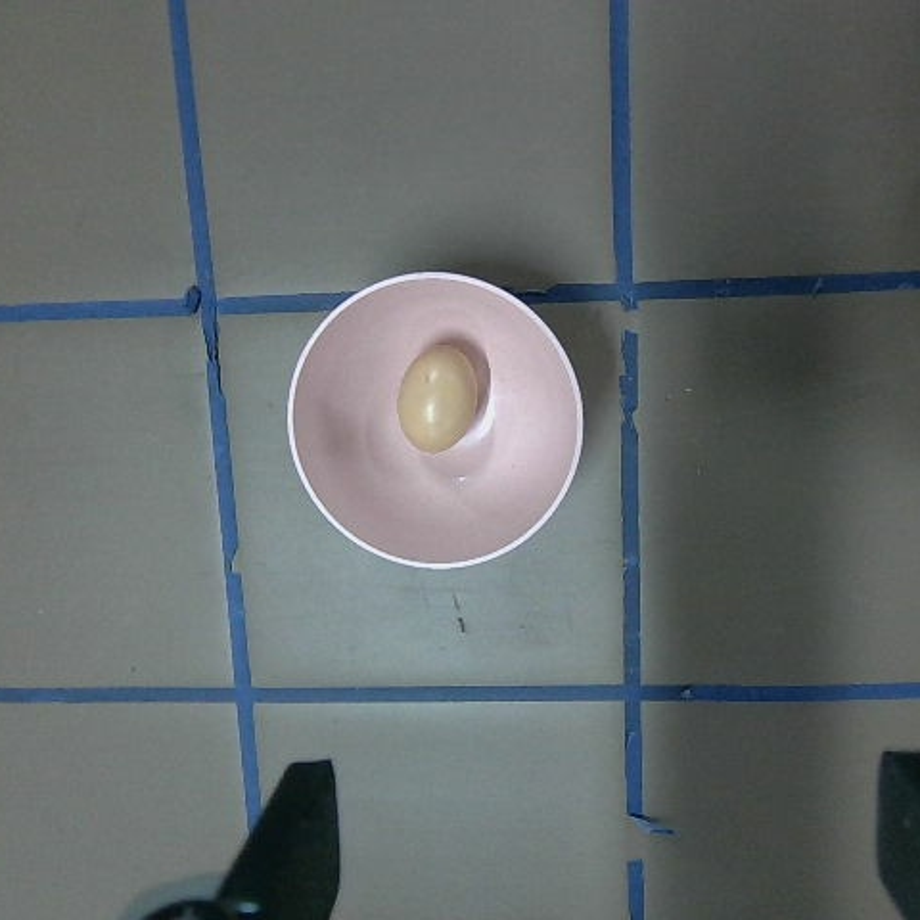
Input: Before the grasp: does the pink bowl fit within a 340 millimeters grip aperture? True or false?
Output: True
Input: What depth would a depth sensor at the camera report for the pink bowl in mm? Leave out the unit.
Output: 503
